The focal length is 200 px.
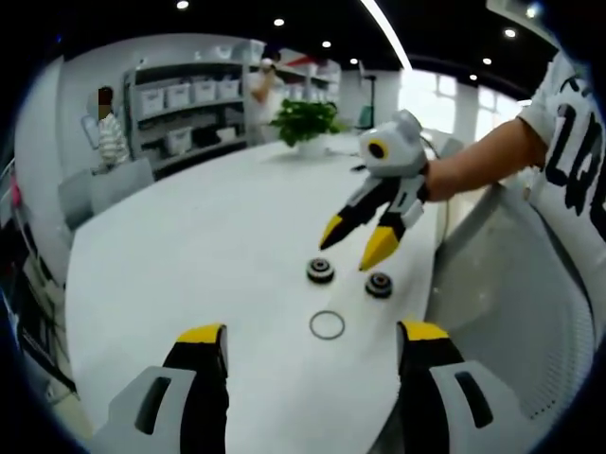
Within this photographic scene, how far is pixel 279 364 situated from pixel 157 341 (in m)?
0.179

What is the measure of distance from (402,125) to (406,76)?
215.27 inches

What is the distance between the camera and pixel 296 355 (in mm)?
203

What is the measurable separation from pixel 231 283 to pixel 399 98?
5.363 m

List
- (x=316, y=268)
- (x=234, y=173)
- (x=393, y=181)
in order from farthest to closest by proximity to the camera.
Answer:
(x=234, y=173)
(x=316, y=268)
(x=393, y=181)

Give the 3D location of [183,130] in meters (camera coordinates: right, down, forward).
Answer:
(-1.417, -1.150, 1.749)

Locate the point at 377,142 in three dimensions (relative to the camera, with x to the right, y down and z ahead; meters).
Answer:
(0.081, -0.105, 0.209)

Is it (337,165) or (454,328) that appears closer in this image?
(454,328)

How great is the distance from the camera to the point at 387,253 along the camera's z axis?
0.629ft

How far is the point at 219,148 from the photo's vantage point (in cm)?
245.5

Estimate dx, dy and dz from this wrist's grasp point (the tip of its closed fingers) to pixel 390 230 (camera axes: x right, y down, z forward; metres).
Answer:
(0.078, -0.060, 0.072)

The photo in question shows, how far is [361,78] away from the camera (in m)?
1.616

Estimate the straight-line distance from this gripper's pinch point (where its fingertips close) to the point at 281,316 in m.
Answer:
0.149

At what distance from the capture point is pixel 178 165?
209.0 centimetres

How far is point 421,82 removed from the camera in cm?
327.5

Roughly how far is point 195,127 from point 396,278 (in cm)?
290.2

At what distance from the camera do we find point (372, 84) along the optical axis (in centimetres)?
169.3

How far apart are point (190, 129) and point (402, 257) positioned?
246.6cm

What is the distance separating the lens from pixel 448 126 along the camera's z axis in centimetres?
337.4

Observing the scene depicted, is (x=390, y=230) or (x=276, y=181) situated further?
(x=276, y=181)

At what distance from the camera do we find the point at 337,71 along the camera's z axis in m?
3.629

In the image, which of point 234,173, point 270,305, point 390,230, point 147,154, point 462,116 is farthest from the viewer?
point 462,116

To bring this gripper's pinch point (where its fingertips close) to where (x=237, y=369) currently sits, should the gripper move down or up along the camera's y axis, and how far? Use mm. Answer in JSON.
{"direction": "down", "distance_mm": 100}

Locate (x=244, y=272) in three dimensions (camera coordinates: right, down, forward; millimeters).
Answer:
(-104, 67, 316)

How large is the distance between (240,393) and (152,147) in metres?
2.755

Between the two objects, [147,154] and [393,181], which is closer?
[393,181]

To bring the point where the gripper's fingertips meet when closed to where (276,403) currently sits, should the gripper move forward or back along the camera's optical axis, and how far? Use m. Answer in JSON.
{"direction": "forward", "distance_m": 0.035}
